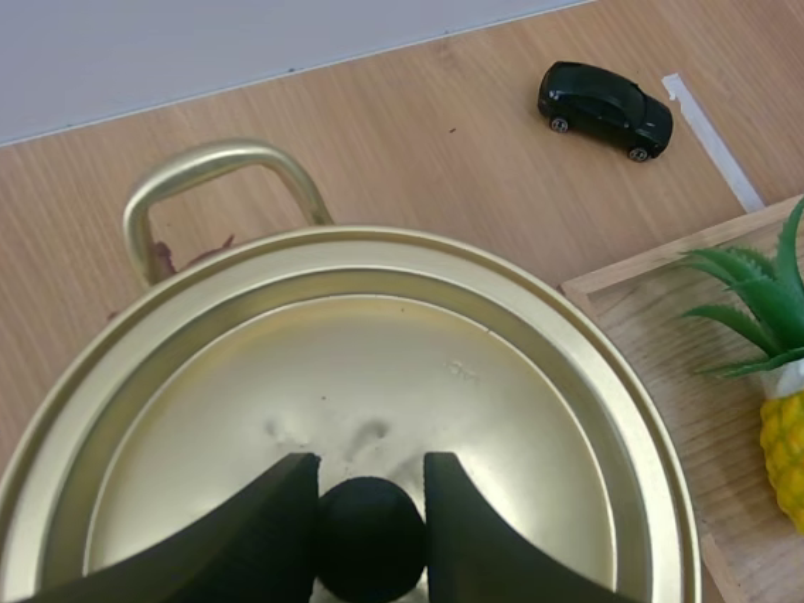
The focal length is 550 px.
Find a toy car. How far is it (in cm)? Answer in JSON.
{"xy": [606, 111], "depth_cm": 25.6}
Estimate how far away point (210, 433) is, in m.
0.14
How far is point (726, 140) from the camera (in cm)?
28.6
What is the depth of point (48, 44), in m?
0.25
